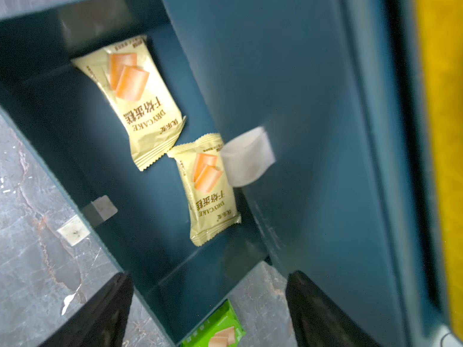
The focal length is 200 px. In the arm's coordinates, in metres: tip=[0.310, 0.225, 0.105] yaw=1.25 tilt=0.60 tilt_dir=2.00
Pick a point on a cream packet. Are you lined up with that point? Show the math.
Cream packet: pixel (119, 66)
Where the gripper would land if it went straight down: (164, 221)
Error right in the picture ≈ -0.035 m
Error up in the picture ≈ 0.116 m
Picture right, in the arm's axes = (cos(yaw), sin(yaw)) = (cos(1.25), sin(1.25)) = (0.315, 0.949)
Picture up, in the arm's axes = (-sin(yaw), cos(yaw)) = (-0.949, 0.315)
Move = error right × picture right + error up × picture up = -0.035 × (0.315, 0.949) + 0.116 × (-0.949, 0.315) = (-0.121, 0.003) m
New position = tip + move = (0.310, 0.225) + (-0.121, 0.003) = (0.189, 0.228) m
Length of the move = √((-0.121)² + 0.003²) = 0.121 m
Lined up (within 0.02 m)? 0.121 ≥ 0.02, so no
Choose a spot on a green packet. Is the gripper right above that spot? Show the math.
Green packet: pixel (222, 320)
Where the gripper would land if it went straight down: (164, 221)
Error right in the picture ≈ 0.056 m
Error up in the picture ≈ -0.103 m
Picture right, in the arm's axes = (cos(yaw), sin(yaw)) = (cos(1.25), sin(1.25)) = (0.315, 0.949)
Picture up, in the arm's axes = (-sin(yaw), cos(yaw)) = (-0.949, 0.315)
Move = error right × picture right + error up × picture up = 0.056 × (0.315, 0.949) + (-0.103) × (-0.949, 0.315) = (0.115, 0.021) m
New position = tip + move = (0.310, 0.225) + (0.115, 0.021) = (0.425, 0.246) m
Length of the move = √(0.115² + 0.021²) = 0.117 m
Lined up (within 0.02 m)? 0.117 ≥ 0.02, so no
